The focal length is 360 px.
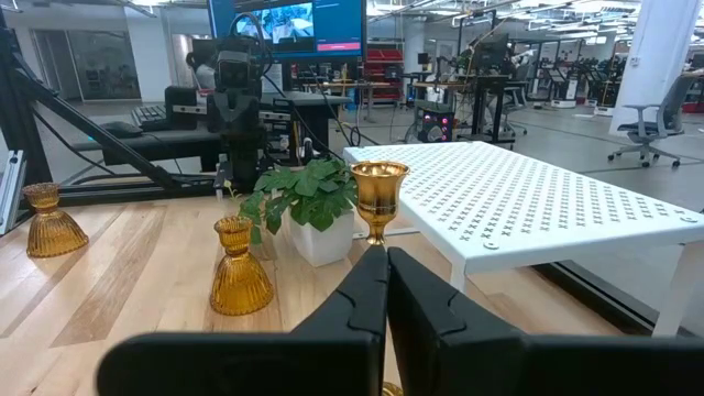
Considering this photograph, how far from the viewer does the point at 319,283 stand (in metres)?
0.430

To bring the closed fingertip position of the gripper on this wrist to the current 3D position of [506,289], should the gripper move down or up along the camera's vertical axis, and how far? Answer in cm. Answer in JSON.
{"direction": "down", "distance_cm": 8.6}

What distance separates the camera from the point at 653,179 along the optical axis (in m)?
3.432

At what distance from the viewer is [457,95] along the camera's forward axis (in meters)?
4.718

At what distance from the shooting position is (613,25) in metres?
4.616

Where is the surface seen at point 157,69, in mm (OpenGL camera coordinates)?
(-2196, 1477, -4022)

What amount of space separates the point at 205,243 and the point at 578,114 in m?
5.845

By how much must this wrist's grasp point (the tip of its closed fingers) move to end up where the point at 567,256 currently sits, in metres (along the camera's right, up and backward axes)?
(0.130, -0.018, -0.125)

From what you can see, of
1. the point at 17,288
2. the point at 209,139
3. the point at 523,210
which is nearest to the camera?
the point at 523,210

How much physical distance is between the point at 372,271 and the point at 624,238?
241mm

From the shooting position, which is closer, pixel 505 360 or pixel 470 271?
pixel 505 360

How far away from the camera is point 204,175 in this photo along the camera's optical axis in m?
0.763

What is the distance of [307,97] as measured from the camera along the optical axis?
1139 millimetres

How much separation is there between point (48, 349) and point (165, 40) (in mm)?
4472

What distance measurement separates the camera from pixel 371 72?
4.708 meters

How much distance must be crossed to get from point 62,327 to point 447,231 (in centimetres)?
38.3

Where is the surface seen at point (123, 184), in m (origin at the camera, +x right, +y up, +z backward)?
(-0.462, 0.034, -0.721)

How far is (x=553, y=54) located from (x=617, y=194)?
5527 millimetres

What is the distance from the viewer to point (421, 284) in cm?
7.8

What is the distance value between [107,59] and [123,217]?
165.72 inches

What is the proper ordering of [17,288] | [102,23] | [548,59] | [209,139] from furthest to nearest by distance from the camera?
[548,59]
[102,23]
[209,139]
[17,288]

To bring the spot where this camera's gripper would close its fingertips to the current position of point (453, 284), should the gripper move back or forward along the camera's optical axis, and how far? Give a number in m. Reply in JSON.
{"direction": "forward", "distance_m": 0.124}

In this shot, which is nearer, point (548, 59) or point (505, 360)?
point (505, 360)

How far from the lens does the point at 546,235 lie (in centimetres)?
24.3

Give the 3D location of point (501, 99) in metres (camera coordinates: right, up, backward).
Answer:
(1.848, 1.262, -4.456)

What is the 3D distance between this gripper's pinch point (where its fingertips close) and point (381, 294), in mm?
35

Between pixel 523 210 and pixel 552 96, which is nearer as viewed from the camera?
pixel 523 210
